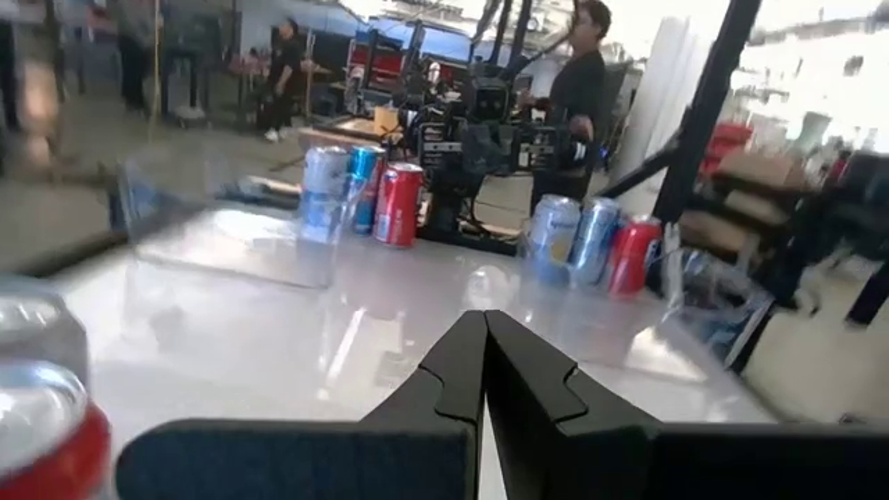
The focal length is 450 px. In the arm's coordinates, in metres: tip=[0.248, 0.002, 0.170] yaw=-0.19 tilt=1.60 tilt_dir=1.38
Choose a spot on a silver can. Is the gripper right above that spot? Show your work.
Silver can: pixel (42, 331)
Going straight down, the gripper lands: below the image
Offset right in the image ≈ -0.169 m
Offset up in the image ≈ 0.069 m
Image right, in the arm's axes = (cos(yaw), sin(yaw)) = (cos(-0.19), sin(-0.19)) = (0.982, -0.189)
Image up, in the arm's axes = (-sin(yaw), cos(yaw)) = (0.189, 0.982)
Move = offset right · image right + offset up · image up = -0.169 · (0.982, -0.189) + 0.069 · (0.189, 0.982) = (-0.153, 0.100) m
New position = tip + move = (0.248, 0.002) + (-0.153, 0.100) = (0.095, 0.102) m
Length of the move = √((-0.153)² + 0.100²) = 0.183 m
Lined up (within 0.02 m)? 0.183 ≥ 0.02, so no
